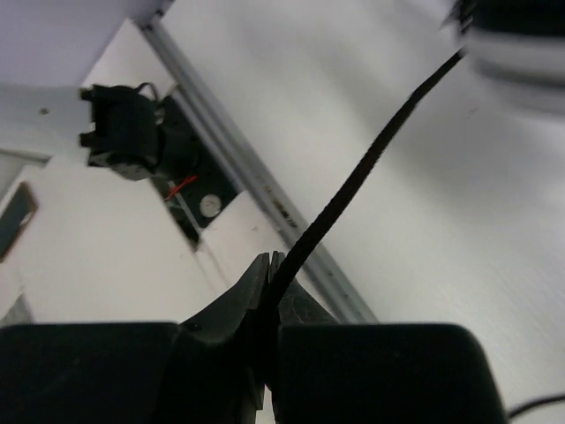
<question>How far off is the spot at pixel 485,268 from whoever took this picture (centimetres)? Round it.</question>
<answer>Roughly 30 centimetres.</answer>
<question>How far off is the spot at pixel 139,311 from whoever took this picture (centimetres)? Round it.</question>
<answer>Roughly 51 centimetres.</answer>
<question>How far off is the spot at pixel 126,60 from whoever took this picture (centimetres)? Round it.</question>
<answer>Roughly 56 centimetres.</answer>
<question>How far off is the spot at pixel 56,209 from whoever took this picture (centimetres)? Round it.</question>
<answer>Roughly 64 centimetres.</answer>
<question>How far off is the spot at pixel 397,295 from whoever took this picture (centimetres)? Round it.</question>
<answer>Roughly 33 centimetres.</answer>
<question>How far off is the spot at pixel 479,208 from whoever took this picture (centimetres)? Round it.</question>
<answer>Roughly 30 centimetres.</answer>
